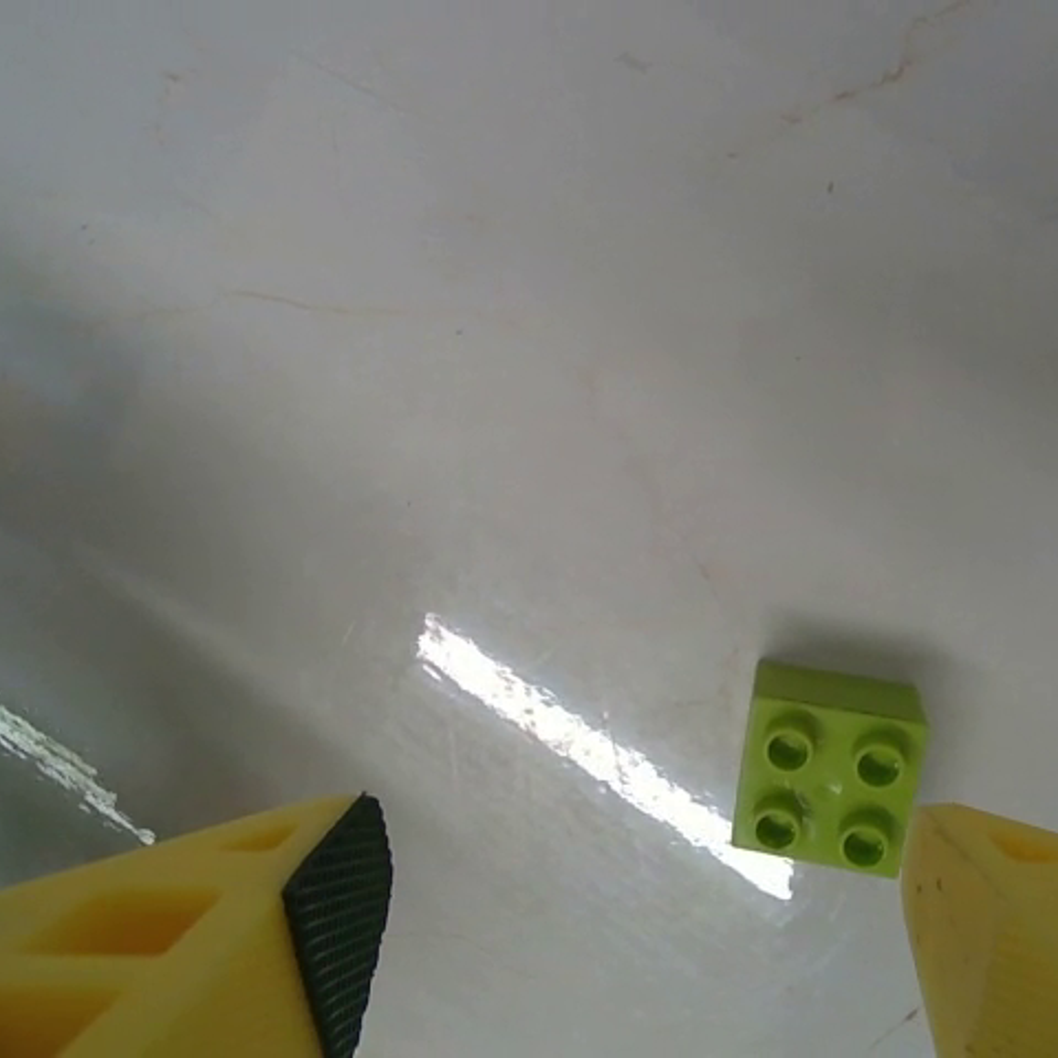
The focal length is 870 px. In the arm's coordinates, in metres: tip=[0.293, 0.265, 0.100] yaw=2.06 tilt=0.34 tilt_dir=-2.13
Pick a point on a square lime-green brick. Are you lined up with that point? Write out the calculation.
Square lime-green brick: at (834, 768)
Where the gripper would land: (713, 621)
Gap right in the image ≈ 0.025 m
Gap up in the image ≈ -0.021 m
Image right, in the arm's axes = (cos(yaw), sin(yaw)) = (cos(2.06), sin(2.06)) = (-0.470, 0.883)
Image up, in the arm's axes = (-sin(yaw), cos(yaw)) = (-0.883, -0.470)
Move = gap right × image right + gap up × image up = 0.025 × (-0.470, 0.883) + (-0.021) × (-0.883, -0.470) = (0.007, 0.032) m
Goal = tip + move = (0.293, 0.265) + (0.007, 0.032) = (0.300, 0.297) m
Distance to move = √(0.007² + 0.032²) = 0.033 m
Lined up (within 0.02 m)? 0.033 ≥ 0.02, so no
